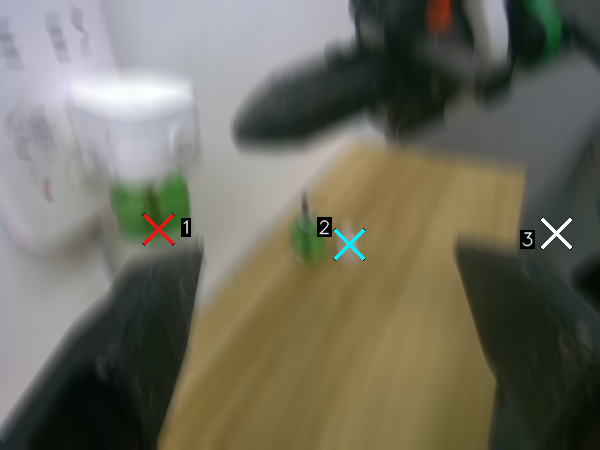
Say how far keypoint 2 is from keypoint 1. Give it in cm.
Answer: 27.4
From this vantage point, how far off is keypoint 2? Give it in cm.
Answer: 44.3
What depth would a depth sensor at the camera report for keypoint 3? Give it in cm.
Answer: 93.3
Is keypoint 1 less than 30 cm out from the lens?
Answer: yes
